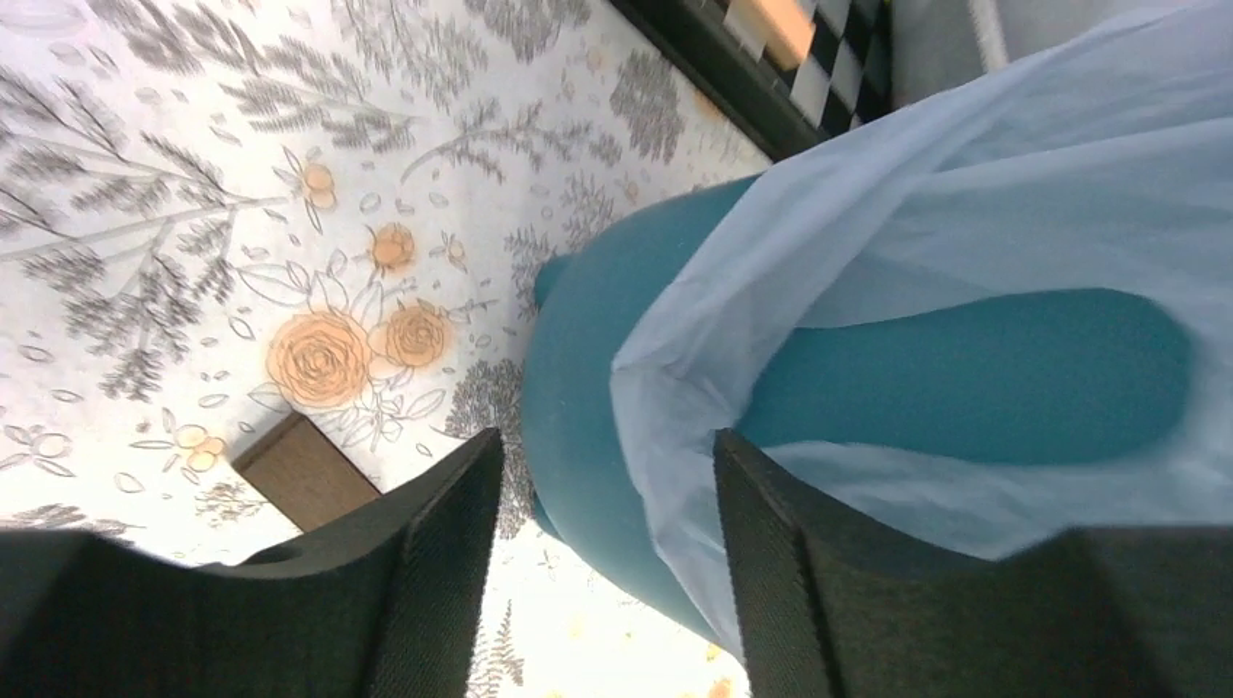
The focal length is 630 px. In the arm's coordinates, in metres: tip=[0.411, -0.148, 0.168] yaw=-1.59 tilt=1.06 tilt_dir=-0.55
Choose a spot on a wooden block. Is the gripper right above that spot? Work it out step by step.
Wooden block: pixel (292, 464)
Spot straight below the gripper: (367, 393)
Gap right in the picture ≈ -0.033 m
Gap up in the picture ≈ -0.024 m
Picture right, in the arm's axes = (cos(yaw), sin(yaw)) = (cos(-1.59), sin(-1.59)) = (-0.019, -1.000)
Picture up, in the arm's axes = (-sin(yaw), cos(yaw)) = (1.000, -0.019)
Move = gap right × picture right + gap up × picture up = -0.033 × (-0.019, -1.000) + (-0.024) × (1.000, -0.019) = (-0.023, 0.033) m
Target = tip + move = (0.411, -0.148) + (-0.023, 0.033) = (0.388, -0.115) m
Length of the move = √((-0.023)² + 0.033²) = 0.040 m
Lined up (within 0.02 m)? 0.040 ≥ 0.02, so no
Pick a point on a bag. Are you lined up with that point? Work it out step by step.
Bag: pixel (1041, 182)
Spot straight below the gripper: (367, 393)
Gap right in the picture ≈ 0.045 m
Gap up in the picture ≈ 0.054 m
Picture right, in the arm's axes = (cos(yaw), sin(yaw)) = (cos(-1.59), sin(-1.59)) = (-0.019, -1.000)
Picture up, in the arm's axes = (-sin(yaw), cos(yaw)) = (1.000, -0.019)
Move = gap right × picture right + gap up × picture up = 0.045 × (-0.019, -1.000) + 0.054 × (1.000, -0.019) = (0.053, -0.046) m
Target = tip + move = (0.411, -0.148) + (0.053, -0.046) = (0.464, -0.194) m
Length of the move = √(0.053² + (-0.046)²) = 0.070 m
Lined up (within 0.02 m)? 0.070 ≥ 0.02, so no
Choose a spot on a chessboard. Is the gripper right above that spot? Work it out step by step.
Chessboard: pixel (798, 101)
Spot straight below the gripper: (367, 393)
Gap right in the picture ≈ 0.256 m
Gap up in the picture ≈ 0.177 m
Picture right, in the arm's axes = (cos(yaw), sin(yaw)) = (cos(-1.59), sin(-1.59)) = (-0.019, -1.000)
Picture up, in the arm's axes = (-sin(yaw), cos(yaw)) = (1.000, -0.019)
Move = gap right × picture right + gap up × picture up = 0.256 × (-0.019, -1.000) + 0.177 × (1.000, -0.019) = (0.172, -0.259) m
Target = tip + move = (0.411, -0.148) + (0.172, -0.259) = (0.583, -0.407) m
Length of the move = √(0.172² + (-0.259)²) = 0.311 m
Lined up (within 0.02 m)? 0.311 ≥ 0.02, so no
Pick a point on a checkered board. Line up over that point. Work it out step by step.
Checkered board: pixel (836, 87)
Spot straight below the gripper: (367, 393)
Gap right in the picture ≈ 0.300 m
Gap up in the picture ≈ 0.198 m
Picture right, in the arm's axes = (cos(yaw), sin(yaw)) = (cos(-1.59), sin(-1.59)) = (-0.019, -1.000)
Picture up, in the arm's axes = (-sin(yaw), cos(yaw)) = (1.000, -0.019)
Move = gap right × picture right + gap up × picture up = 0.300 × (-0.019, -1.000) + 0.198 × (1.000, -0.019) = (0.192, -0.304) m
Target = tip + move = (0.411, -0.148) + (0.192, -0.304) = (0.603, -0.452) m
Length of the move = √(0.192² + (-0.304)²) = 0.360 m
Lined up already (within 0.02 m)? 0.360 ≥ 0.02, so no
